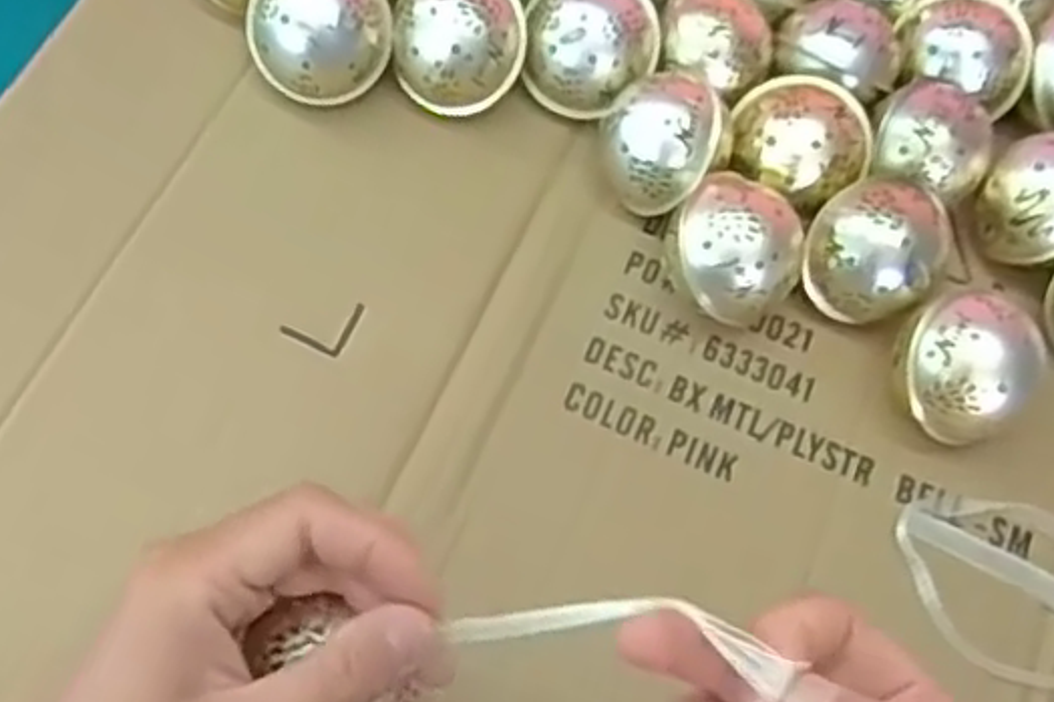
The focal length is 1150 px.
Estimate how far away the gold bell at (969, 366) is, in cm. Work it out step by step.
Edge pixels: (969, 286), (969, 446)
Actual size ≈ 6.2 cm
Size in pixels = 446 - 286 = 160 px
Depth = focal length × actual size / size in pixels = 1150 × 6.2 / 160 = 44.6 cm
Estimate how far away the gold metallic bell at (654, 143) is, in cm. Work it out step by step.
Edge pixels: (662, 70), (662, 215)
Actual size ≈ 6.1 cm
Size in pixels = 215 - 70 = 145 px
Depth = focal length × actual size / size in pixels = 1150 × 6.1 / 145 = 48.4 cm
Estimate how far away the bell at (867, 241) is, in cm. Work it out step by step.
Edge pixels: (803, 250), (951, 250)
Actual size ≈ 6.0 cm
Size in pixels = 951 - 803 = 148 px
Depth = focal length × actual size / size in pixels = 1150 × 6.0 / 148 = 46.6 cm
